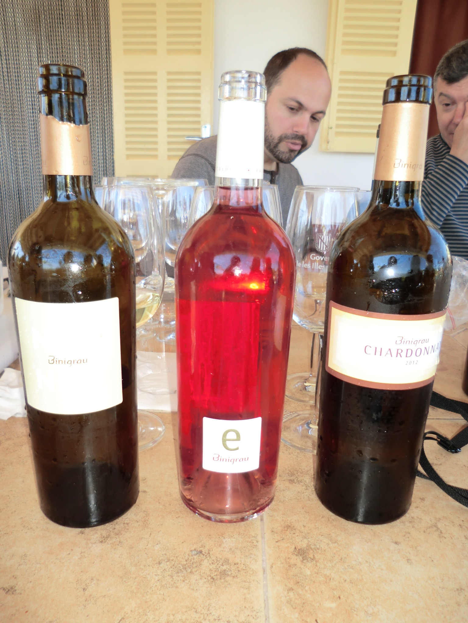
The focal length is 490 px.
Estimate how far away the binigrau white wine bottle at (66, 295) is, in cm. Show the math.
Edges: (69, 65), (77, 525)
Actual span ≈ 32.3 cm
Span in the image = sqrt((77 - 69)^2 + (525 - 65)^2) = 460 px
Distance = focal length * actual span / span in the image = 490 * 32.3 / 460 = 34.4 cm
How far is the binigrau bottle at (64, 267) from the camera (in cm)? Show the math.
Edges: (68, 66), (77, 528)
Actual span ≈ 32.4 cm
Span in the image = sqrt((77 - 68)^2 + (528 - 66)^2) = 462 px
Distance = focal length * actual span / span in the image = 490 * 32.4 / 462 = 34.4 cm
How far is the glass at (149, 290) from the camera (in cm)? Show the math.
Edges: (116, 178), (152, 444)
Actual span ≈ 24.5 cm
Span in the image = sqrt((152 - 116)^2 + (444 - 178)^2) = 268 px
Distance = focal length * actual span / span in the image = 490 * 24.5 / 268 = 44.8 cm
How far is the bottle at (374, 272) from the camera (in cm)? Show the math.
Edges: (408, 74), (365, 523)
Actual span ≈ 32.3 cm
Span in the image = sqrt((408 - 365)^2 + (523 - 74)^2) = 451 px
Distance = focal length * actual span / span in the image = 490 * 32.3 / 451 = 35.1 cm
